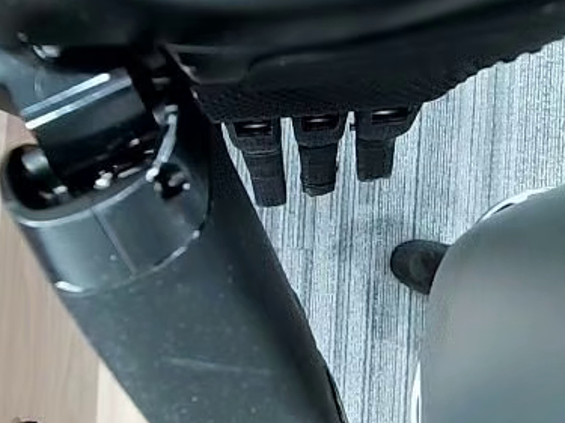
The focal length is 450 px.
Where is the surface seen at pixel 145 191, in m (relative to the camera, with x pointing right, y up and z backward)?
(-0.019, 0.003, -0.063)

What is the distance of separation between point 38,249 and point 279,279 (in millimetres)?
43

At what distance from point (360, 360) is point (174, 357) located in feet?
1.771

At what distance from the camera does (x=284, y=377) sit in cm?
8.9

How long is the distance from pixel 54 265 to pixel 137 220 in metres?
0.015

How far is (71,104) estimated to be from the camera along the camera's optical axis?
0.205 ft

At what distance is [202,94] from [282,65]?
14mm

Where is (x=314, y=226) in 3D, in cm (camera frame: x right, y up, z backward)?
(4.2, -2.0, -61.3)

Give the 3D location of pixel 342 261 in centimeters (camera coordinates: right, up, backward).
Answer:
(7.8, -6.5, -59.6)

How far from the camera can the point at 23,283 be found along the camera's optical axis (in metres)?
0.596

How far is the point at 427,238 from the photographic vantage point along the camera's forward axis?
1.857 feet

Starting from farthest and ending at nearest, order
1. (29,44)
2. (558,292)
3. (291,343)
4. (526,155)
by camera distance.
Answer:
(526,155), (558,292), (291,343), (29,44)

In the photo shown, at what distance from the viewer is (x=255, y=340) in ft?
0.271

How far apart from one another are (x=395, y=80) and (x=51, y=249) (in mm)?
56

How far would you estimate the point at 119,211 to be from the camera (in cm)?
6.2

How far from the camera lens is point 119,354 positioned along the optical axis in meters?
0.074

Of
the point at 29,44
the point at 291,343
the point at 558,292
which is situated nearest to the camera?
the point at 29,44

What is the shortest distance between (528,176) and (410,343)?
23.8 centimetres

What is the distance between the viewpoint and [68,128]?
6.4 centimetres

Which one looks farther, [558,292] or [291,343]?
[558,292]

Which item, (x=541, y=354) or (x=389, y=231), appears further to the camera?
(x=389, y=231)

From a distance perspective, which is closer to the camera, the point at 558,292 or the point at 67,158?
the point at 67,158

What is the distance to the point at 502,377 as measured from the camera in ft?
0.417
